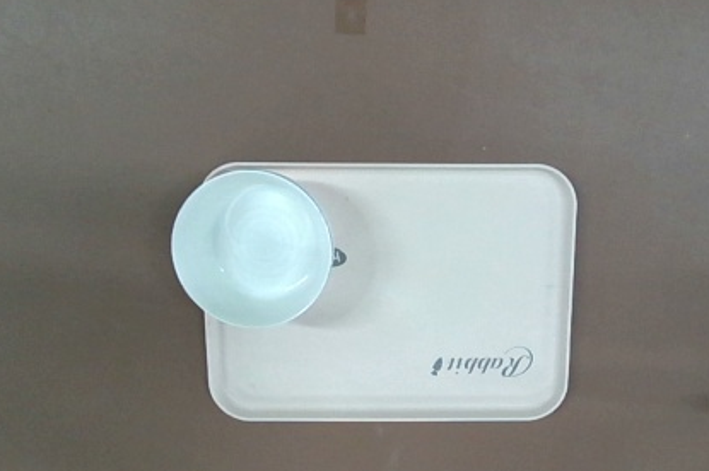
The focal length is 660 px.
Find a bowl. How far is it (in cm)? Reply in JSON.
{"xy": [248, 250], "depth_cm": 53.1}
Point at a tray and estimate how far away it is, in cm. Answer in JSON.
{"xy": [453, 279], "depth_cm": 55.7}
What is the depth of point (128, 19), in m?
0.515
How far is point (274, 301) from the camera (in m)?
0.529
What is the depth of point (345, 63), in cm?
52.4
